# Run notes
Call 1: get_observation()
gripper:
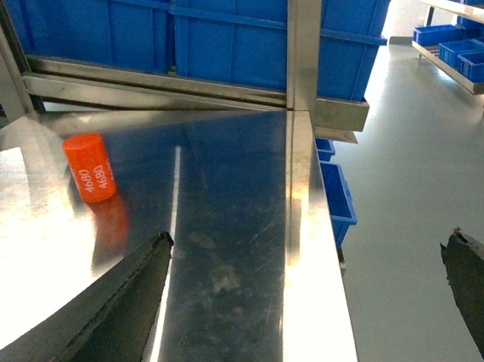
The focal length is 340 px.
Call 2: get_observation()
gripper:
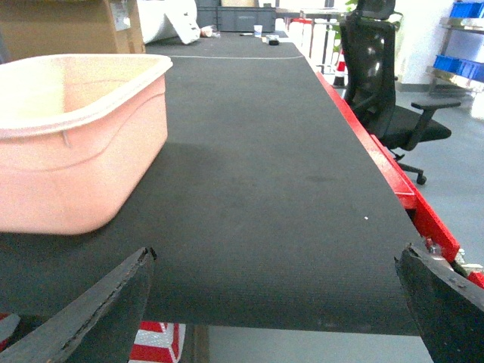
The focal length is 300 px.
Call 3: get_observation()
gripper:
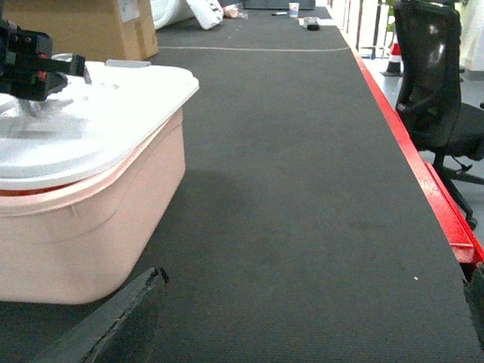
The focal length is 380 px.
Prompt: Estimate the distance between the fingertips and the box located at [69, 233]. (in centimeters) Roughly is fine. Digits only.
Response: 26

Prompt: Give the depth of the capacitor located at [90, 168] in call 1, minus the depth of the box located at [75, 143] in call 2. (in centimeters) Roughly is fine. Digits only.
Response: 17

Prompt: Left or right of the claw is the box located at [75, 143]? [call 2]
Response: left

